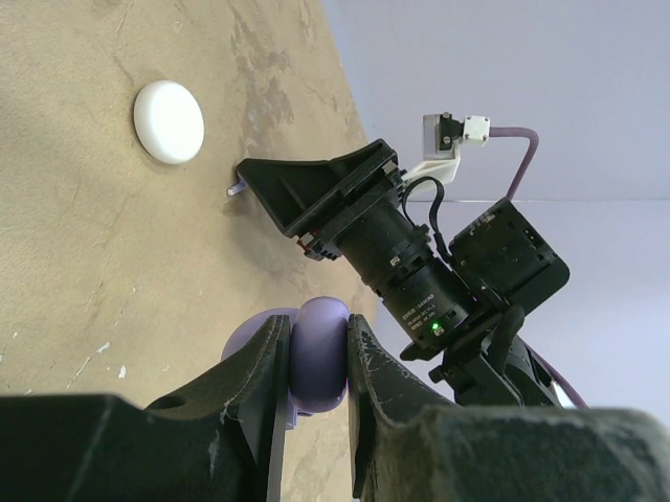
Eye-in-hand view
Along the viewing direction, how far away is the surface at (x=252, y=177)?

32.6 cm

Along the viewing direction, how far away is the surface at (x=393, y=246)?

29.8 cm

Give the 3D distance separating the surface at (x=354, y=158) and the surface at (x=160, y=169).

13.3 cm

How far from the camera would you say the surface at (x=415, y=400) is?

7.4 cm

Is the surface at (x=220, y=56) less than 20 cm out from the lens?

No

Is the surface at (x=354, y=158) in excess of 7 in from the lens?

Yes

